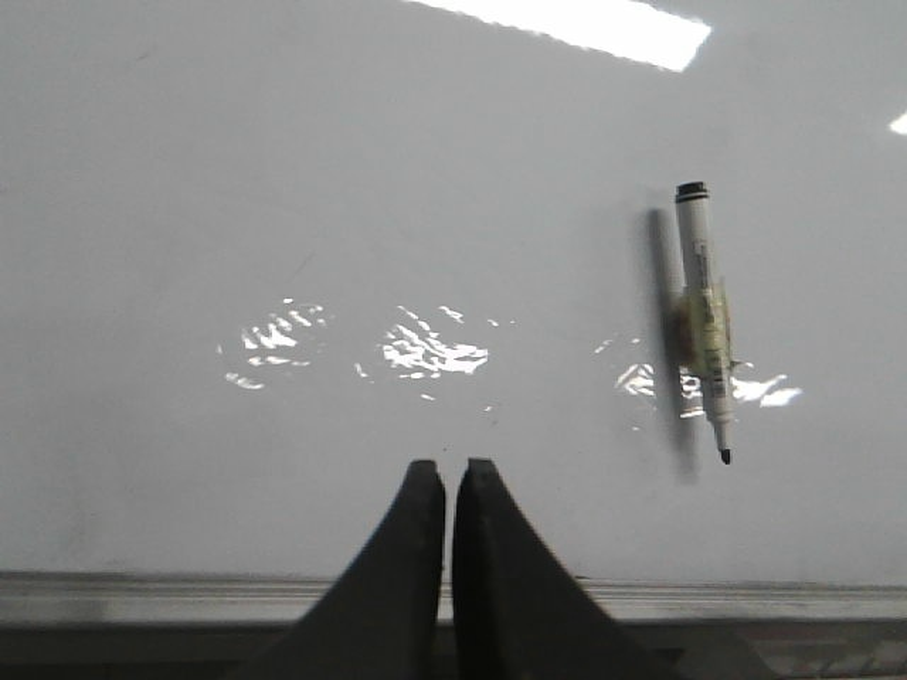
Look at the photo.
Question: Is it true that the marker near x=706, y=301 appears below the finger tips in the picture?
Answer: nope

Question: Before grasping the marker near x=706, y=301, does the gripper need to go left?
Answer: nope

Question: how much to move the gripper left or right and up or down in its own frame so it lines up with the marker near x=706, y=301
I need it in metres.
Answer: 0.122 m to the right, then 0.039 m down

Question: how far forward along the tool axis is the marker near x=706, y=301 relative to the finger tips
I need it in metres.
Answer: 0.211 m

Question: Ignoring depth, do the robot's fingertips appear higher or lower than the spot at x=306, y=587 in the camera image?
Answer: higher

